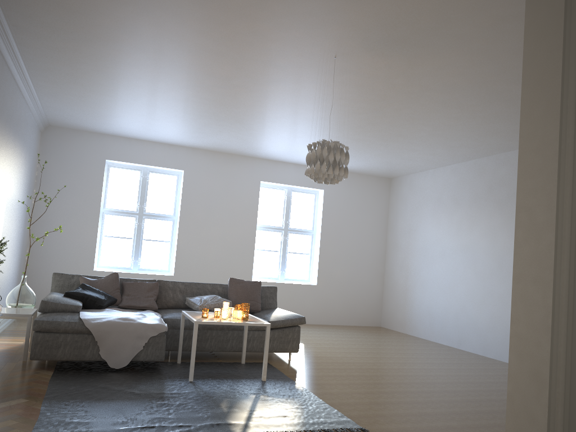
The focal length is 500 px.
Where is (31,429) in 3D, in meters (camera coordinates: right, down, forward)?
(-1.45, 1.16, 2.82)

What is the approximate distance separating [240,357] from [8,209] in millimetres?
3026

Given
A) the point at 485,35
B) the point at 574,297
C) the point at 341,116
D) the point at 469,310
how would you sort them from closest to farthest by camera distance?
the point at 574,297 → the point at 485,35 → the point at 341,116 → the point at 469,310

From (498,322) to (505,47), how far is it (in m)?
4.08

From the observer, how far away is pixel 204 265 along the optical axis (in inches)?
322

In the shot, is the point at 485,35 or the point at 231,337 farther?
the point at 231,337

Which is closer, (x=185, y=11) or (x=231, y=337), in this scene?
(x=185, y=11)

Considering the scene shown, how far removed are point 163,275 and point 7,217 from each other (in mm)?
2812

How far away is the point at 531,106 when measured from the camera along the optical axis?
1.50 metres

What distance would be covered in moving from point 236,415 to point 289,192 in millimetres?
5937

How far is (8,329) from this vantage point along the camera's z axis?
19.4ft

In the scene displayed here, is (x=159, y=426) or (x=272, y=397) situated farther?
(x=272, y=397)

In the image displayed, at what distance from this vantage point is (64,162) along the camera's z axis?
7.49m

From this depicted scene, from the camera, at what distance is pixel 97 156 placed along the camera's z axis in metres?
7.66

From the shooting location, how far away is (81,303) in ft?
15.4

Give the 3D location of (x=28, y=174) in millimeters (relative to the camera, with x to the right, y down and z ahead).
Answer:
(-3447, -661, 6623)

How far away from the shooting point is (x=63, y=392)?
3.55 metres

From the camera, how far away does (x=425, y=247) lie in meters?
8.27

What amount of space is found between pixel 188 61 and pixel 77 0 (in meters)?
1.13

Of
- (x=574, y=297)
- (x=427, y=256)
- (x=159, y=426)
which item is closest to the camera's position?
(x=574, y=297)

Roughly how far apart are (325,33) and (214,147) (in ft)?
14.8

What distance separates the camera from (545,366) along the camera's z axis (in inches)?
53.3

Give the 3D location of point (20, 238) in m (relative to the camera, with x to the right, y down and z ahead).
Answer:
(-3.52, 0.19, 6.56)
